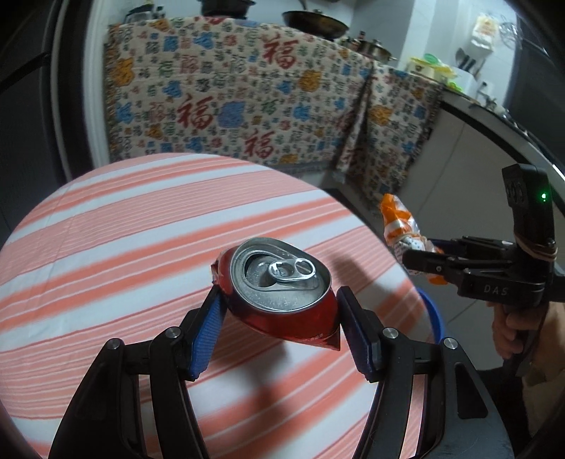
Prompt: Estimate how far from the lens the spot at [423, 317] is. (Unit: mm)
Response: 224

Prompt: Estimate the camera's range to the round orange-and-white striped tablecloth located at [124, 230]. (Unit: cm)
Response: 22.6

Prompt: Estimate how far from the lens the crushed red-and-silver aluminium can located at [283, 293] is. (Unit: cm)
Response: 9.4

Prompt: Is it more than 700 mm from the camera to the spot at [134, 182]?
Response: No.

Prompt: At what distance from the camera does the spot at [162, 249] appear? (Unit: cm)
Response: 22.4

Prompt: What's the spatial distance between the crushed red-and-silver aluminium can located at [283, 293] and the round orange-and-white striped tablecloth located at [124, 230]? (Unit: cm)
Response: 24.3

